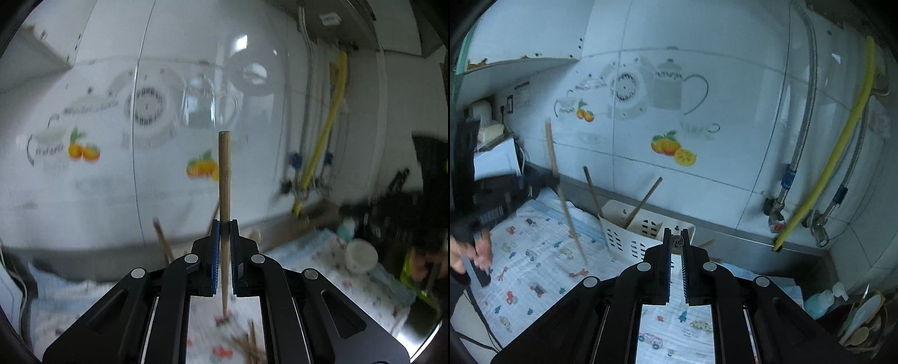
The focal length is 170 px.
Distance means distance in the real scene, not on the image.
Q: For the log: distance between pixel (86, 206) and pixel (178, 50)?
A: Somewhere around 32.7 centimeters.
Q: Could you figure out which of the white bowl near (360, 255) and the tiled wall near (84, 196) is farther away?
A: The more distant is the white bowl.
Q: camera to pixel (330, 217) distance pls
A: Maybe 58.2 centimeters.
